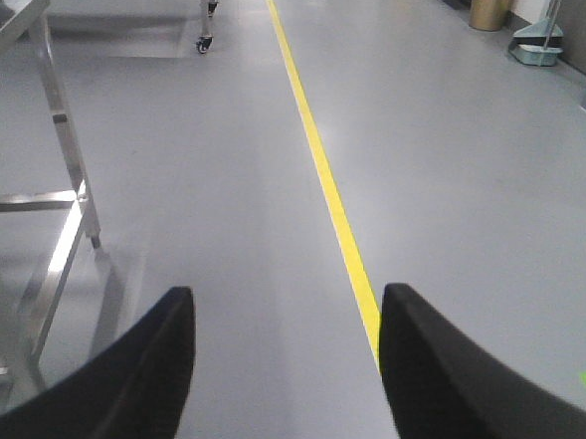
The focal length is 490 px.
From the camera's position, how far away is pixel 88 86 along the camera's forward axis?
2535 millimetres

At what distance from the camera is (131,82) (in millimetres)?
2600

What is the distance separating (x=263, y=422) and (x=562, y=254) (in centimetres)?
102.3

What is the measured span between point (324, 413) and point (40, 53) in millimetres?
1089

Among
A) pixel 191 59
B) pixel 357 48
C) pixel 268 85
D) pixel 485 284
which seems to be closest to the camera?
pixel 485 284

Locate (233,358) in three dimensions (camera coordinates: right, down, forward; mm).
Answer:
(-153, 356, 1282)

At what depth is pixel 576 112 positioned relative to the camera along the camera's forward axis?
251.9 cm

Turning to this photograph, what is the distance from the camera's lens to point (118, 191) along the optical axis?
5.984 ft

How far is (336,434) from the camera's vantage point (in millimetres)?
1139

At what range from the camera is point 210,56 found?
2933 mm

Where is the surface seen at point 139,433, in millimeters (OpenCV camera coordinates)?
(-24, 33, 78)

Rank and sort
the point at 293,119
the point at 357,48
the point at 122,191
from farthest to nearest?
the point at 357,48
the point at 293,119
the point at 122,191

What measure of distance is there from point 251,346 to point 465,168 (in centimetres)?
121.3

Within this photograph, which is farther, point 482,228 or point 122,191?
point 122,191

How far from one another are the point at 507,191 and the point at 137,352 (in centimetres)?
188.8

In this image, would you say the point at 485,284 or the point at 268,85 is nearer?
the point at 485,284

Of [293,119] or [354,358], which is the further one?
[293,119]

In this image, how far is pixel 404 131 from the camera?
227.8 cm

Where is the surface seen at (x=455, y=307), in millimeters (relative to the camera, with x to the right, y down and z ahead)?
(426, 229, 1314)

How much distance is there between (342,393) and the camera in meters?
1.090

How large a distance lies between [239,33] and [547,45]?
6.369ft

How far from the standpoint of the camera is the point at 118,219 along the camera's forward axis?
170.2 cm

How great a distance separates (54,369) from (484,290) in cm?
113.6
